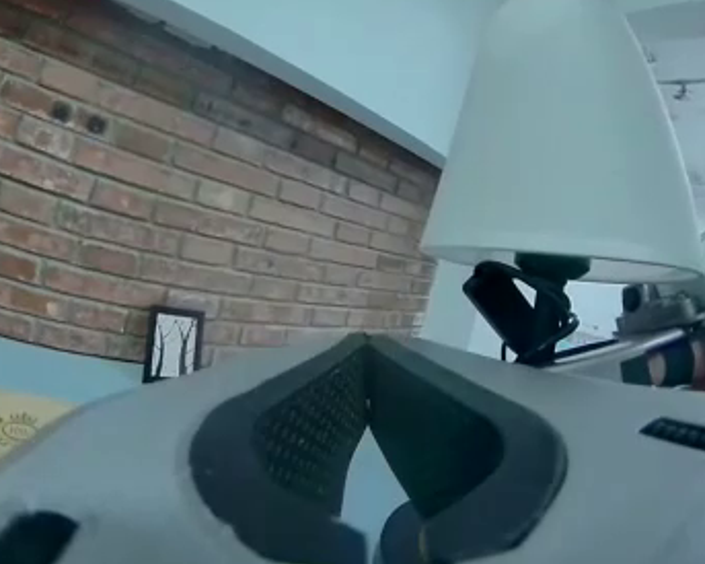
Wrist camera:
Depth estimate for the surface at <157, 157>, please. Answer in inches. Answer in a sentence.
Measured from the camera, the surface at <157, 157> is 20 in away.
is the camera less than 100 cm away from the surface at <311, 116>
Yes
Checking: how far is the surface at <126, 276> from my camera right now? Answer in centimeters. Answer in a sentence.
The z-distance from the camera to the surface at <126, 276> is 55 cm.
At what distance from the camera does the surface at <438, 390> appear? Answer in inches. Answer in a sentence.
The camera sees the surface at <438, 390> at a depth of 3 in.
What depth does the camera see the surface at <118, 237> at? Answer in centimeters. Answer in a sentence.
Along the camera's viewing axis, the surface at <118, 237> is 52 cm out.
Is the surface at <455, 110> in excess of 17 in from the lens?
Yes
